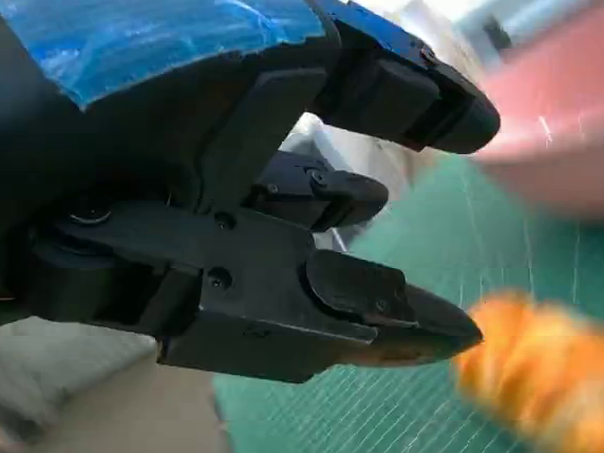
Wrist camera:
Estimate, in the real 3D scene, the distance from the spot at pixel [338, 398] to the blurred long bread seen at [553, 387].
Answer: 17.0 cm
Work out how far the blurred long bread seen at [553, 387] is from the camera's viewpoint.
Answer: 16.7 cm
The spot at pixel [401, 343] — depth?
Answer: 9.8 cm
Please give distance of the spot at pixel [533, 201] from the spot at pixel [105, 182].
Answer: 26.4 cm
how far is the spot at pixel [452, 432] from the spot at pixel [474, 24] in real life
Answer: 97.6 cm
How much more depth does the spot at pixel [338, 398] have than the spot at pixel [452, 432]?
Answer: 8.0 cm
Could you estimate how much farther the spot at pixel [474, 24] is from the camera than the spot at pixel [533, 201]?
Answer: 68.7 cm
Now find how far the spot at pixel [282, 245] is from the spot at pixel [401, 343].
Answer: 4.0 cm
